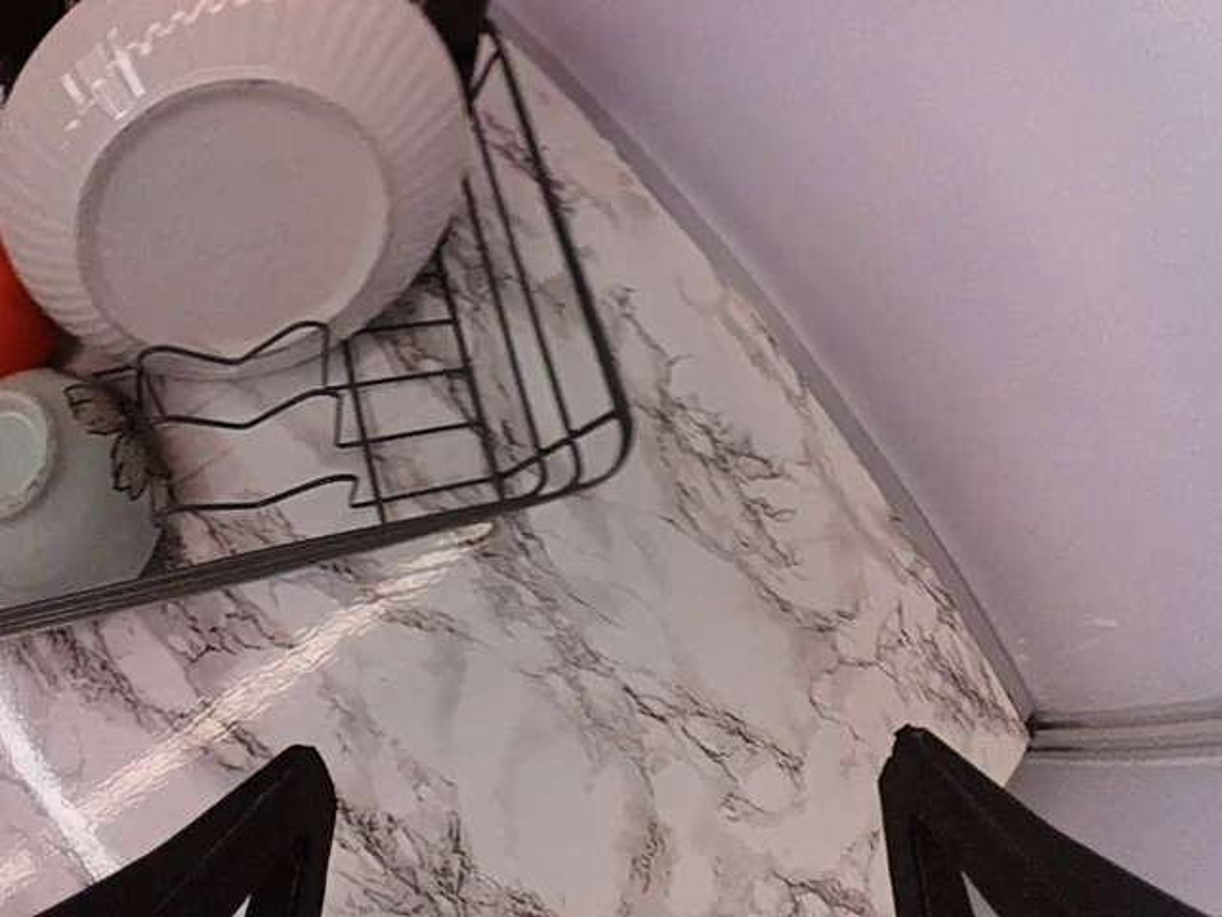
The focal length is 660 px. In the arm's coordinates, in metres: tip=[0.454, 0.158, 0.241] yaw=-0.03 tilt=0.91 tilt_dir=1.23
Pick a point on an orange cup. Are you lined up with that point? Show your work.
Orange cup: pixel (27, 333)
Where the gripper would land if lowered straight down: (431, 729)
Gap right in the image: about -0.222 m
Gap up in the image: about 0.150 m
Image right, in the arm's axes = (cos(yaw), sin(yaw)) = (cos(-0.03), sin(-0.03)) = (1.000, -0.030)
Image up, in the arm's axes = (-sin(yaw), cos(yaw)) = (0.030, 1.000)
Move = gap right * image right + gap up * image up = -0.222 * (1.000, -0.030) + 0.150 * (0.030, 1.000) = (-0.217, 0.157) m
New position = tip + move = (0.454, 0.158) + (-0.217, 0.157) = (0.237, 0.315) m
Length of the move = sqrt((-0.217)^2 + 0.157^2) = 0.268 m
Lined up (within 0.02 m)? 0.268 >= 0.02, so no
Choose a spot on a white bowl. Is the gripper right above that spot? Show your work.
White bowl: pixel (83, 472)
Where the gripper would land if lowered straight down: (431, 729)
Gap right in the image: about -0.157 m
Gap up in the image: about 0.081 m
Image right, in the arm's axes = (cos(yaw), sin(yaw)) = (cos(-0.03), sin(-0.03)) = (1.000, -0.030)
Image up, in the arm's axes = (-sin(yaw), cos(yaw)) = (0.030, 1.000)
Move = gap right * image right + gap up * image up = -0.157 * (1.000, -0.030) + 0.081 * (0.030, 1.000) = (-0.155, 0.086) m
New position = tip + move = (0.454, 0.158) + (-0.155, 0.086) = (0.299, 0.244) m
Length of the move = sqrt((-0.155)^2 + 0.086^2) = 0.177 m
Lined up (within 0.02 m)? 0.177 >= 0.02, so no
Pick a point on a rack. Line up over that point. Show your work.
Rack: pixel (472, 409)
Where the gripper would land if lowered straight down: (431, 729)
Gap right in the image: about 0.010 m
Gap up in the image: about 0.160 m
Image right, in the arm's axes = (cos(yaw), sin(yaw)) = (cos(-0.03), sin(-0.03)) = (1.000, -0.030)
Image up, in the arm's axes = (-sin(yaw), cos(yaw)) = (0.030, 1.000)
Move = gap right * image right + gap up * image up = 0.010 * (1.000, -0.030) + 0.160 * (0.030, 1.000) = (0.015, 0.160) m
New position = tip + move = (0.454, 0.158) + (0.015, 0.160) = (0.469, 0.318) m
Length of the move = sqrt(0.015^2 + 0.160^2) = 0.161 m
Lined up before moving (within 0.02 m)? 0.161 >= 0.02, so no
